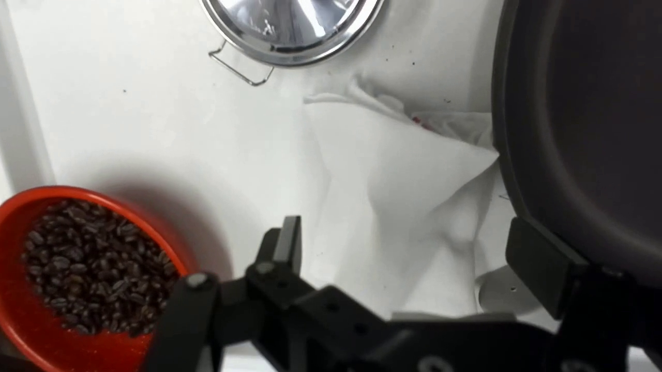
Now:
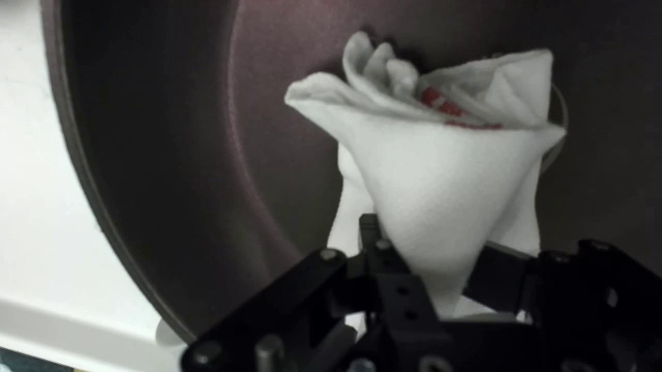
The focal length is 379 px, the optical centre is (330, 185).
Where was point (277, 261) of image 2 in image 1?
[590, 226]
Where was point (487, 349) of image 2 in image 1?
on the gripper
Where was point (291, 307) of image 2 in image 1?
on the gripper
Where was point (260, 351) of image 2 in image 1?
on the gripper
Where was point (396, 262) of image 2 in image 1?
on the gripper
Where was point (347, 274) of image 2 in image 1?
on the gripper
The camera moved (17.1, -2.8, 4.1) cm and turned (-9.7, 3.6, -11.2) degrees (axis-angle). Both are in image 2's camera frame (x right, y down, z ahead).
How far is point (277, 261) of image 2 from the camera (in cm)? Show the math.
Match in image 1: (590, 226)
Lens distortion: small
With the camera's turn undone = (590, 226) rotated by (9.7, -3.6, 11.2) degrees = (547, 207)
Parallax in x = 547 − 277 = 270 px
Pixels from centre = 547 − 330 = 217 px
Depth = (focal length × move right − pixels from centre × move ahead) / parallax = (379 × 17.1 − 217 × 4.1) / 270 = (6480.9 − 889.7) / 270 = 5591.2 / 270 = 20.7 cm
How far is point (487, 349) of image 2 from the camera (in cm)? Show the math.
Match in image 1: it moves with the camera, so can't triangulate
Depth by eye ≈ 8.2 cm
